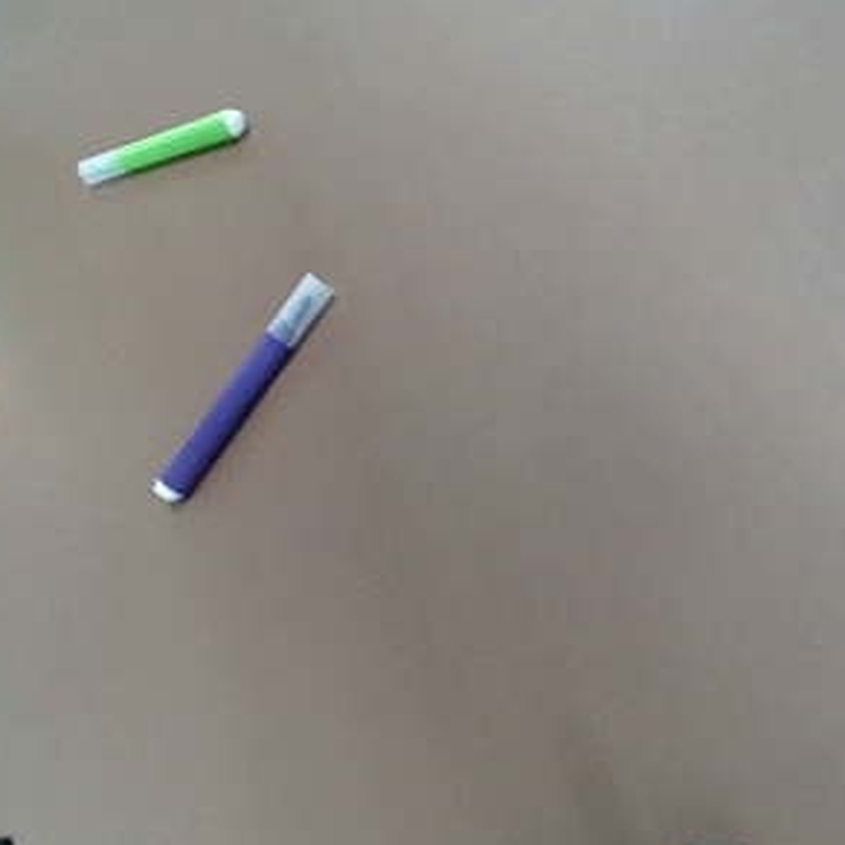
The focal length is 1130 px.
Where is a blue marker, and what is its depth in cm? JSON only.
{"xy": [242, 393], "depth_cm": 54.9}
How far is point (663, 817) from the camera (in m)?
0.374
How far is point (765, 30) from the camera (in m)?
0.466
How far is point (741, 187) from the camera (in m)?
0.445
